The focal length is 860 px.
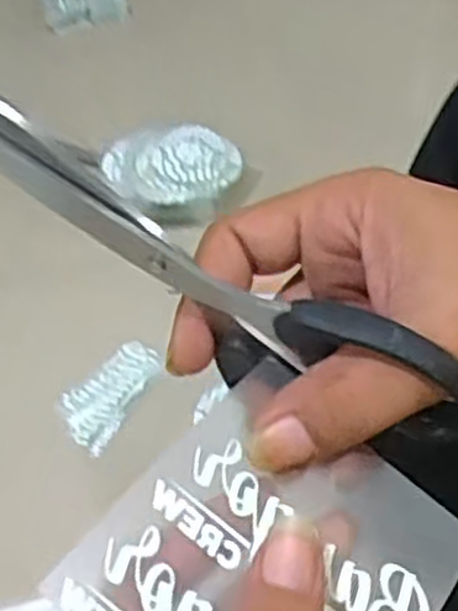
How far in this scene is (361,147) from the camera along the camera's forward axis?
90.0cm

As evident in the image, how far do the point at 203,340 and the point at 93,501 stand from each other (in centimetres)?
39.2

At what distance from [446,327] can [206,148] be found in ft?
1.834

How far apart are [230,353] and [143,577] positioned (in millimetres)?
77

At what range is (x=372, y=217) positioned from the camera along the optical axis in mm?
275

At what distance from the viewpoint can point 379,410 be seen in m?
0.241

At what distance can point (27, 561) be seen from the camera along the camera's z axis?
23.77 inches

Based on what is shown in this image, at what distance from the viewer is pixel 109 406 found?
2.204 feet

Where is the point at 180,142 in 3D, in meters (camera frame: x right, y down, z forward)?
(-0.041, -0.138, 0.794)

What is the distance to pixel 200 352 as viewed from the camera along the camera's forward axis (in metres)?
0.270

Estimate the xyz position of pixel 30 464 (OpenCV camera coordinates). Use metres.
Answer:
(-0.153, 0.124, 0.654)

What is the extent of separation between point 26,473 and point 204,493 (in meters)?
0.438

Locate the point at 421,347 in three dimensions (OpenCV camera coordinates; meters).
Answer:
(0.054, 0.012, 0.239)

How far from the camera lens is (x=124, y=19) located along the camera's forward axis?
99.3 cm

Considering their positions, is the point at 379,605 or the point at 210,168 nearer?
the point at 379,605

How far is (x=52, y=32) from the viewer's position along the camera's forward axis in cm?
101.3

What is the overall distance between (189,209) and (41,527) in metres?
0.305

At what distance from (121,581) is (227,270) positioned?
4.19 inches

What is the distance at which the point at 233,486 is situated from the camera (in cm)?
24.6
